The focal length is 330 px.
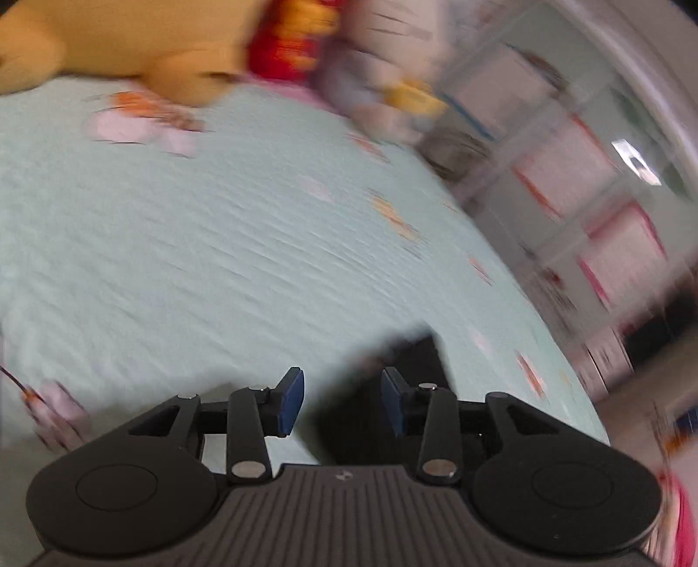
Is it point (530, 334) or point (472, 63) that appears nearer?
point (530, 334)

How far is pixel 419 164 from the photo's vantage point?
123.2 centimetres

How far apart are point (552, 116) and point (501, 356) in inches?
77.12

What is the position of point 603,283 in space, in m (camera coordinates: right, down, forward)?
(1.821, -0.085, 1.735)

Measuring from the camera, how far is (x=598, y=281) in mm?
1750

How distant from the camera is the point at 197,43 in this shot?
27.7 centimetres

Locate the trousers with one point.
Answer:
(406, 358)

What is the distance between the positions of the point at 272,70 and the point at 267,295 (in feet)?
2.132

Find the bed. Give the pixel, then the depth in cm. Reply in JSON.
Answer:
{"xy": [218, 262], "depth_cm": 26.4}

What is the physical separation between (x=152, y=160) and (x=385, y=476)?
339 mm

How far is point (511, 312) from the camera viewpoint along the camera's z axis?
888 mm

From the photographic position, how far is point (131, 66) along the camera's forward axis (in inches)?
9.87

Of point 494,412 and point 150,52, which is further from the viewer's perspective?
point 150,52

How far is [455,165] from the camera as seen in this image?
2.028 metres

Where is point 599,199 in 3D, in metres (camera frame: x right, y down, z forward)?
(1.724, -0.646, 1.605)

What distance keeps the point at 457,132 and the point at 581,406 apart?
1.837m

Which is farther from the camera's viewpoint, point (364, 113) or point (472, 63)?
point (472, 63)

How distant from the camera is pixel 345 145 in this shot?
719 millimetres

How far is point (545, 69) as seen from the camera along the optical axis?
147.0 cm

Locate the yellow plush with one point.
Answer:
(131, 44)
